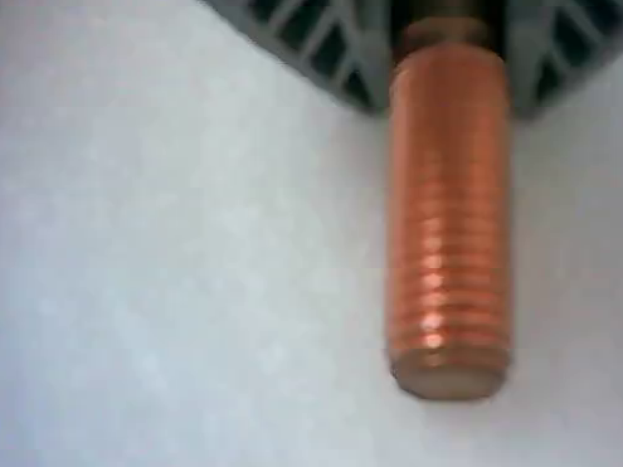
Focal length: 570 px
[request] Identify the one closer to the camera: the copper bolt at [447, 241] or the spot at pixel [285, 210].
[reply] The copper bolt at [447, 241].
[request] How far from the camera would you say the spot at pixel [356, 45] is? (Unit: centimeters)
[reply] 7.4cm.
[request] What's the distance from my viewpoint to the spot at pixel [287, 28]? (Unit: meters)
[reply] 0.073m.
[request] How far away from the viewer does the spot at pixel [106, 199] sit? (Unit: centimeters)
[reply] 9.8cm.
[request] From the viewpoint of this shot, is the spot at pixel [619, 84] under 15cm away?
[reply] Yes.
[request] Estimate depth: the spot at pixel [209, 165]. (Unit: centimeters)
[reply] 9.6cm.
